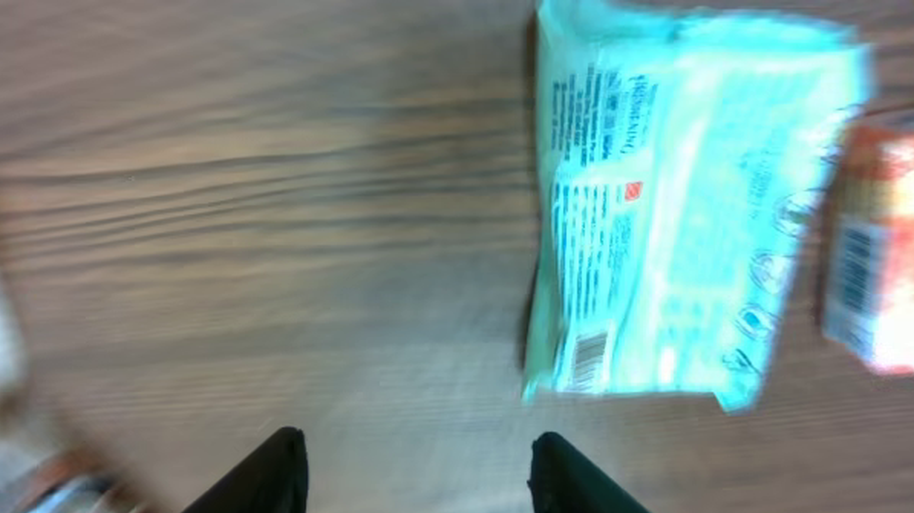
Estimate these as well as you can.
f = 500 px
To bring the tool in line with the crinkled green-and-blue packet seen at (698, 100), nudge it right.
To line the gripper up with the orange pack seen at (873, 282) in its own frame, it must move 1.0cm up.
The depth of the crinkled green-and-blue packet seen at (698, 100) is 11.6cm.
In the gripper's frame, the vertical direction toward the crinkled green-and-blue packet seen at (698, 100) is up.
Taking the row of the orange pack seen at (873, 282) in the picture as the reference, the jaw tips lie below it.
